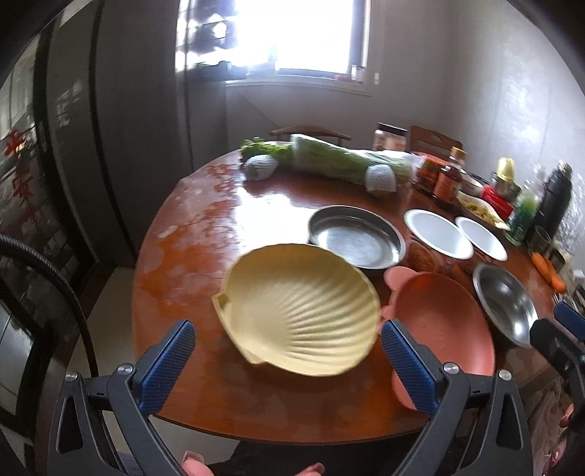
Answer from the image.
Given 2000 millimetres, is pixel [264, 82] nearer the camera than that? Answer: yes
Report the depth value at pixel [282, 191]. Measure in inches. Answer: 16.3 inches
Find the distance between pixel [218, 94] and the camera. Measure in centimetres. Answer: 97.2 centimetres
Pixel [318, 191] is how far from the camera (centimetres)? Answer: 42.6 centimetres
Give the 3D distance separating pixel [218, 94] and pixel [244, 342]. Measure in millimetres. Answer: 1306 millimetres
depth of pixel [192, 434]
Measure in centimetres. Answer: 54.8 centimetres
